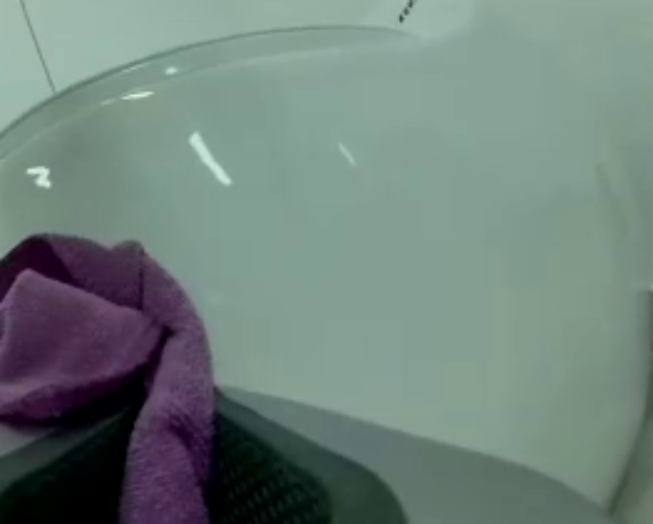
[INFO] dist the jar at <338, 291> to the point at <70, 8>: Not found
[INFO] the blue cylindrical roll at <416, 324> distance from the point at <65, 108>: Blue cylindrical roll not visible
